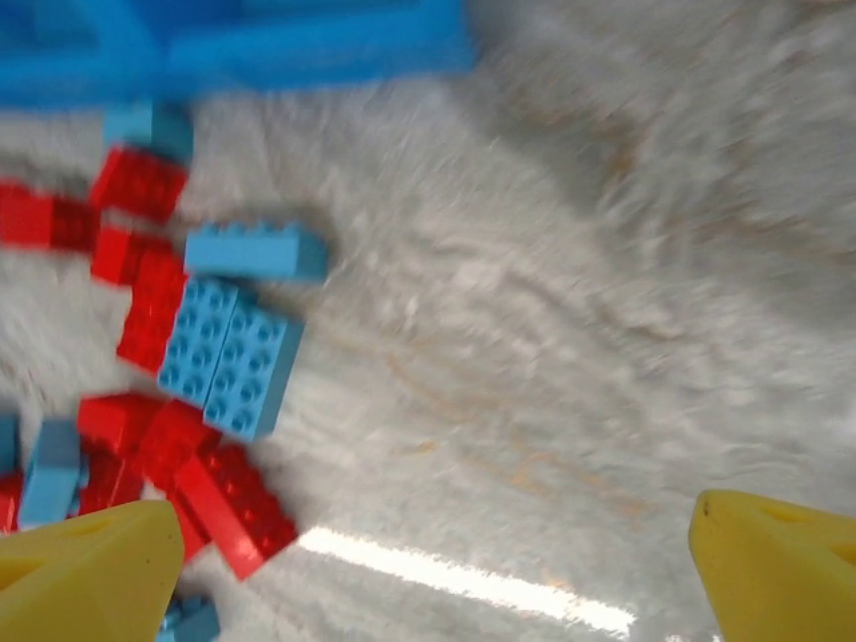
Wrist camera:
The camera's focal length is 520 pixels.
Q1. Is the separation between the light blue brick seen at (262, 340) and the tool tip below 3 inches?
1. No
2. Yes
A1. 1

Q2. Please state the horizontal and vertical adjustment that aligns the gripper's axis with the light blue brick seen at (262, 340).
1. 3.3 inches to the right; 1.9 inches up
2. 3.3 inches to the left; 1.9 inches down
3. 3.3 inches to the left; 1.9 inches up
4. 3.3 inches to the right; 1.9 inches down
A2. 2

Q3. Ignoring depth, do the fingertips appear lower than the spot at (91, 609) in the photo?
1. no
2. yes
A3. 1

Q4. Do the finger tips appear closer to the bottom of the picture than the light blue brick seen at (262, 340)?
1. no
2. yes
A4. 2

